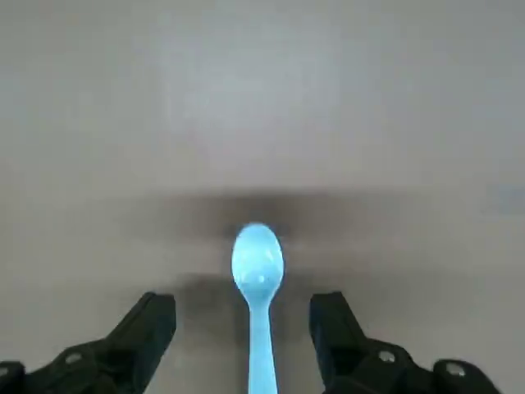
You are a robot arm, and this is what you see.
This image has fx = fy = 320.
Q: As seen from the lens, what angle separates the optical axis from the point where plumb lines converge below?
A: About 9 deg.
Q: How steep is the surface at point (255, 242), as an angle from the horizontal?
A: About 18 deg.
